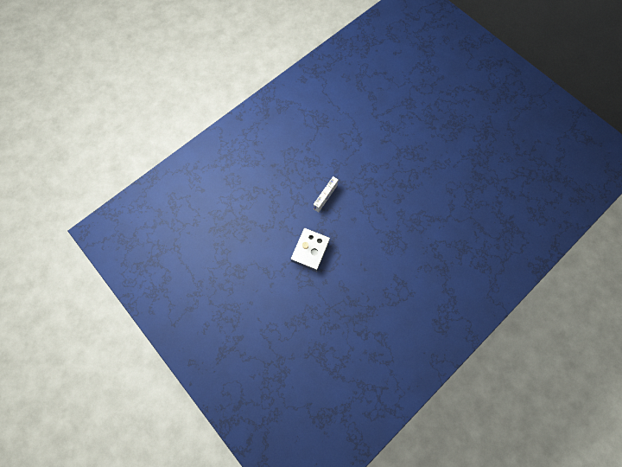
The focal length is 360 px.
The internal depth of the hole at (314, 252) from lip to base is 0.5 inches.
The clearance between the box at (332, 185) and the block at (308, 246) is 2.2 inches.
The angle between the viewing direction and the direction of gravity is 17 deg.
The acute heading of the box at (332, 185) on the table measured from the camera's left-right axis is 56 deg.
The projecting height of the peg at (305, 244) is 0.5 inches.
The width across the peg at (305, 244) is 0.6 inches.
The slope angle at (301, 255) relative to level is 0 deg.
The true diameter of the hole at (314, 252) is 0.7 inches.
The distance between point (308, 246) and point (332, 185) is 6.0 inches.
